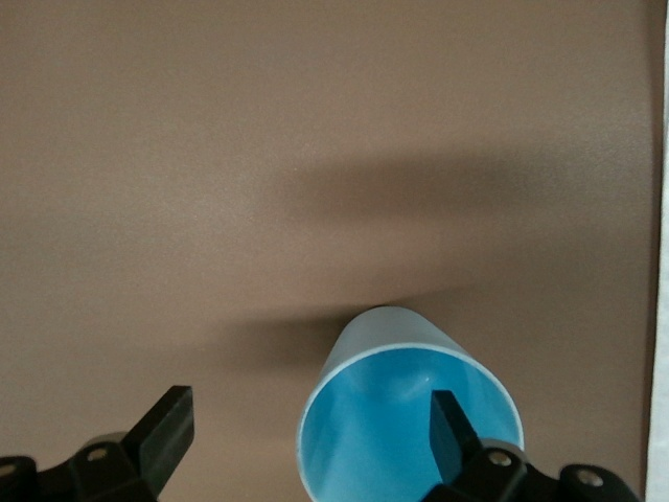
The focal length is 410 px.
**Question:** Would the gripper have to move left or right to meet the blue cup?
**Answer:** right

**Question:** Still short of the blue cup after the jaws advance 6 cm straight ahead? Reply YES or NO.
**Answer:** NO

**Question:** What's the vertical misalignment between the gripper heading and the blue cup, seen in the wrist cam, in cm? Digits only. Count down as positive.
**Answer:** 2.5

